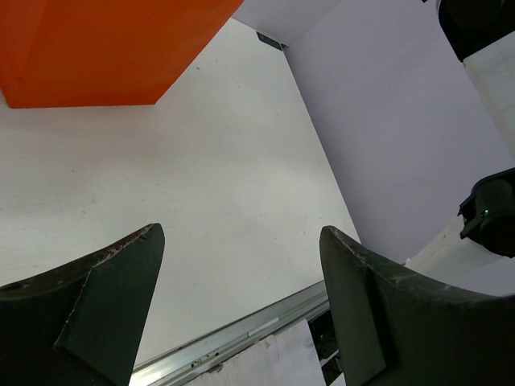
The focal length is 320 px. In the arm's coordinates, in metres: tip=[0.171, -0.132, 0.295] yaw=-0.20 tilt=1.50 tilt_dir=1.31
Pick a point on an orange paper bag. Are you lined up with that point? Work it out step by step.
Orange paper bag: pixel (77, 52)
Spot straight below the gripper: (58, 322)
Error right in the image ≈ -0.093 m (as if seen from straight overhead; perspective puts the point's pixel right of the landing spot)
Error up in the image ≈ 0.242 m
Image right, in the arm's axes = (cos(yaw), sin(yaw)) = (cos(-0.20), sin(-0.20)) = (0.980, -0.199)
Image up, in the arm's axes = (-sin(yaw), cos(yaw)) = (0.199, 0.980)
Move = error right * image right + error up * image up = -0.093 * (0.980, -0.199) + 0.242 * (0.199, 0.980) = (-0.043, 0.256) m
Target = tip + move = (0.171, -0.132) + (-0.043, 0.256) = (0.128, 0.124) m
Length of the move = sqrt((-0.043)^2 + 0.256^2) = 0.260 m
Lined up (within 0.02 m)? 0.260 >= 0.02, so no
